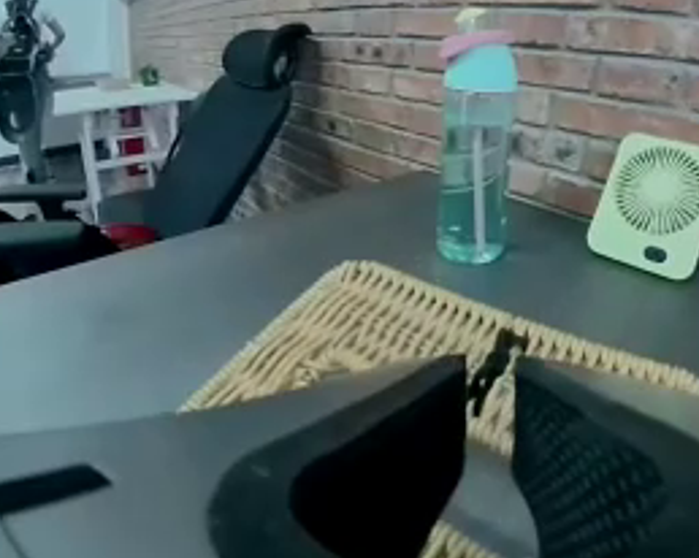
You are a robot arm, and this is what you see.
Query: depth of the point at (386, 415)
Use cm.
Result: around 8.6 cm
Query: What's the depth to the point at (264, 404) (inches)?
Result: around 3.5 in
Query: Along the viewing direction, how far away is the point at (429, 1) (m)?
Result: around 0.602 m
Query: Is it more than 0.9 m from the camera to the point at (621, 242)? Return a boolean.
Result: false
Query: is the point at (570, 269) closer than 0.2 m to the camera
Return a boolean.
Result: false
